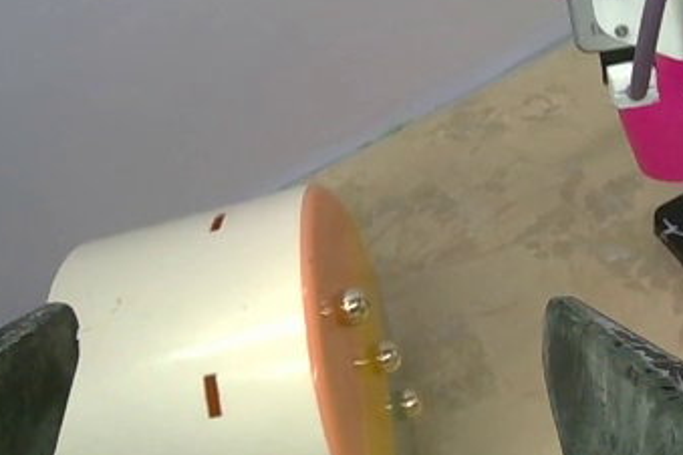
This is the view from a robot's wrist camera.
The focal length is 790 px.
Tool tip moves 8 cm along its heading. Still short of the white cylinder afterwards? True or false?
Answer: True
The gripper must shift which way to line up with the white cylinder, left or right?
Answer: Left
